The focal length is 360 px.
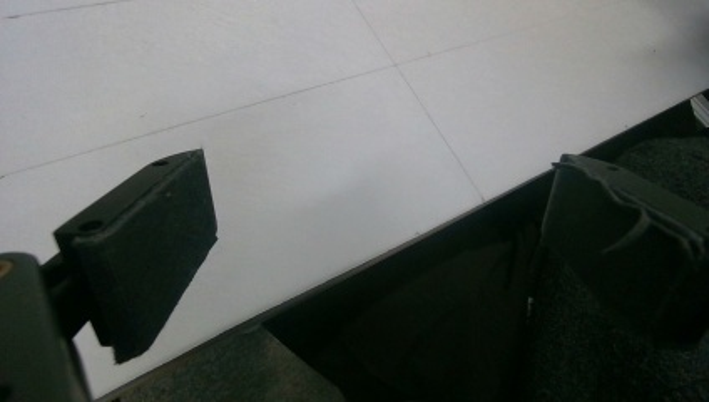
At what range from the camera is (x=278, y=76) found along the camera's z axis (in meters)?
0.215

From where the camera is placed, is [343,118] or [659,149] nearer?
[343,118]

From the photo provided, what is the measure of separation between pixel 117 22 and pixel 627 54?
0.385 meters

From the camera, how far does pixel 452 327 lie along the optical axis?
0.217 meters

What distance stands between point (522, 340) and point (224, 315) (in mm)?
177

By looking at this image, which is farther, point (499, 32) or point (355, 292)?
point (499, 32)

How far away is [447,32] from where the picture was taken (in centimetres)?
26.7

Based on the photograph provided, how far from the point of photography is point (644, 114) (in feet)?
0.930

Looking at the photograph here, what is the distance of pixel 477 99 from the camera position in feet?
0.811

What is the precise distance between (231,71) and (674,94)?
35.5 cm

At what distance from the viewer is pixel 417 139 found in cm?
22.2

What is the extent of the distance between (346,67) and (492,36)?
127 mm

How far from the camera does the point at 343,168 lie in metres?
0.201

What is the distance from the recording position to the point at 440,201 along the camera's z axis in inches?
8.19

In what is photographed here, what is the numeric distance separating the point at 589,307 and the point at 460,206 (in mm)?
89

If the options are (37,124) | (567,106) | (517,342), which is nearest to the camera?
(37,124)

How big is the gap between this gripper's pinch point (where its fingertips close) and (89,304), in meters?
0.072

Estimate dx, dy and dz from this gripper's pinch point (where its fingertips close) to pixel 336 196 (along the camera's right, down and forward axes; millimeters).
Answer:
(-14, 2, 86)

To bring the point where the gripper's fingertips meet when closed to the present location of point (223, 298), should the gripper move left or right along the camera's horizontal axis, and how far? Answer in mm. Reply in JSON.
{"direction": "left", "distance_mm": 63}

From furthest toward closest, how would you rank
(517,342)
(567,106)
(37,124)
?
(567,106) → (517,342) → (37,124)

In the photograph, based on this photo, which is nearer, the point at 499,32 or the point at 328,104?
the point at 328,104

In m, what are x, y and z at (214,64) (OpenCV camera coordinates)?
(-0.080, -0.079, 0.208)

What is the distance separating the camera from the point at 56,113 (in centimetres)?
17.5

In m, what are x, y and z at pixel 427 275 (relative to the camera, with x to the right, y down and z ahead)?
(0.044, 0.045, 0.221)

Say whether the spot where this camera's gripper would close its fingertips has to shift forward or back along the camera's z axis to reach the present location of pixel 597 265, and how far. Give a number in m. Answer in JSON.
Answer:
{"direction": "back", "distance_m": 0.033}

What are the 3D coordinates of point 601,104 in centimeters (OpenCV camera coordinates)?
(18.9, -7.4, 27.7)

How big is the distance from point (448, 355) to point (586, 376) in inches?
2.79
